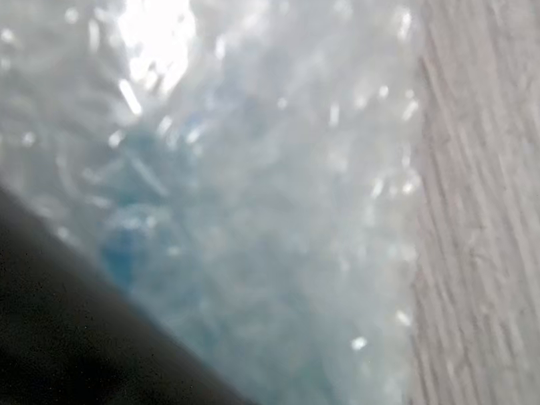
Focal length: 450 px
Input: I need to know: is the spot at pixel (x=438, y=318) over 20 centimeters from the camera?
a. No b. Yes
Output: a.
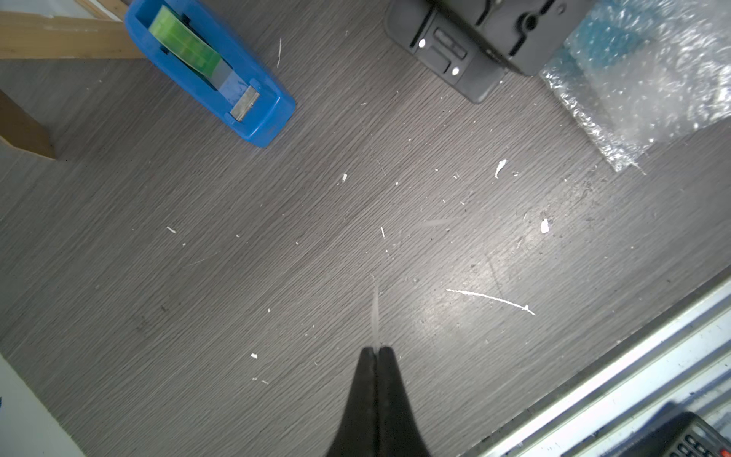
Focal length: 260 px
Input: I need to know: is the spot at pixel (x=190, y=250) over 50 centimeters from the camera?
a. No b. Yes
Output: a.
